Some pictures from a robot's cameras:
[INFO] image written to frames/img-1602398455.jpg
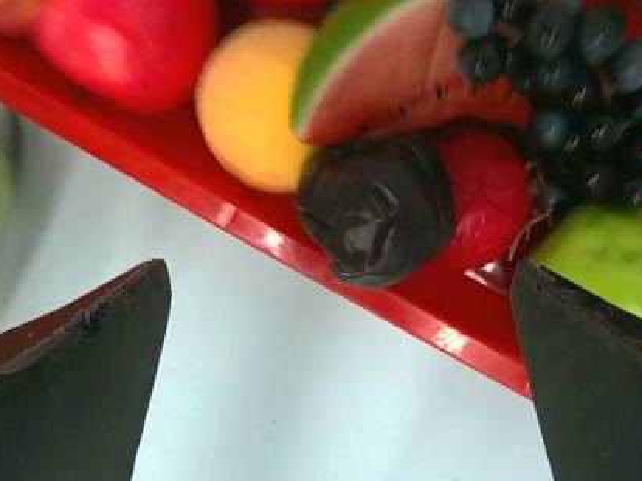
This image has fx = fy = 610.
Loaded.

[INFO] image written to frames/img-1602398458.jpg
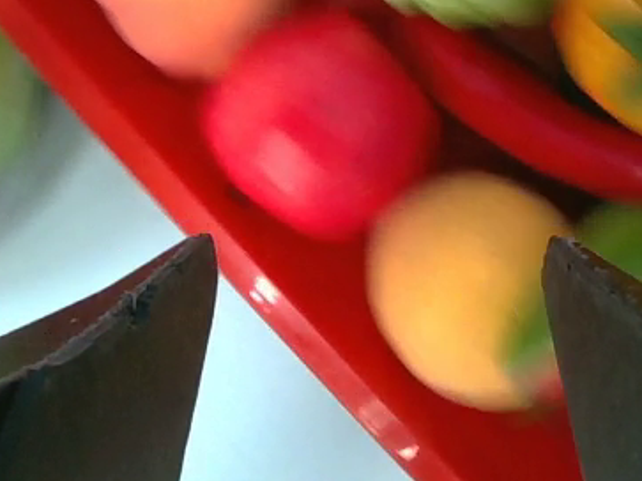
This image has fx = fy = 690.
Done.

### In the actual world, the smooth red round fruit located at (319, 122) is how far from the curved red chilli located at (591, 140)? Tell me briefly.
About 8.5cm.

